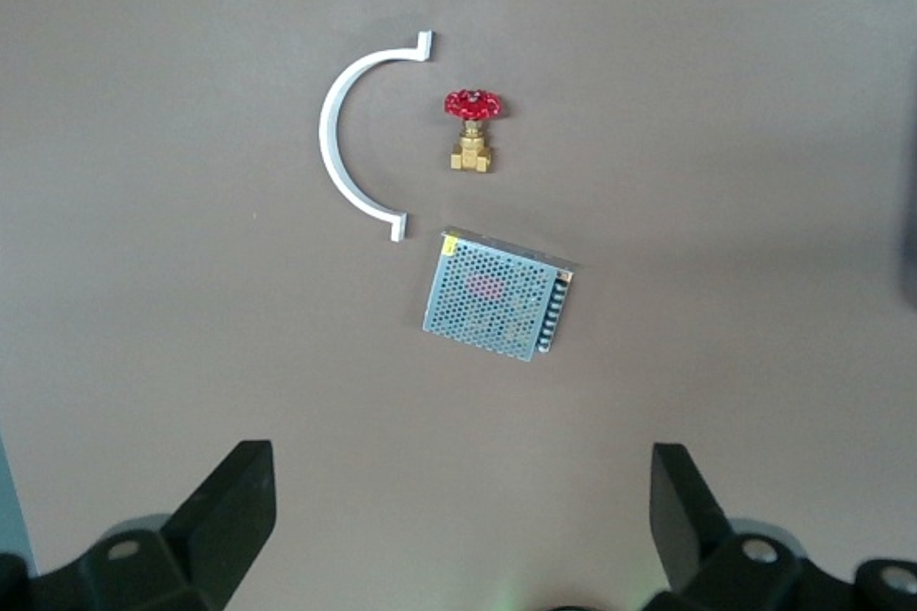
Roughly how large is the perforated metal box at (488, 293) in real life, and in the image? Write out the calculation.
Physical size ≈ 12.4 cm
Edges: (435, 278), (558, 314)
Size in pixels = √((558 - 435)² + (314 - 278)²) = 128 px
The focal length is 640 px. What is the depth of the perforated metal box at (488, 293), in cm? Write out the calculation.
Distance from the camera = focal length × physical size / size in pixels = 640 × 12.4 / 128 = 62.0 cm
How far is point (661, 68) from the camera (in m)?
0.580
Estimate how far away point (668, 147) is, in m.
0.594
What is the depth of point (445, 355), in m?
0.668
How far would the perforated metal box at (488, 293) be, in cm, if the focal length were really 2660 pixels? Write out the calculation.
Distance from the camera = focal length × physical size / size in pixels = 2660 × 12.4 / 128 = 257.7 cm
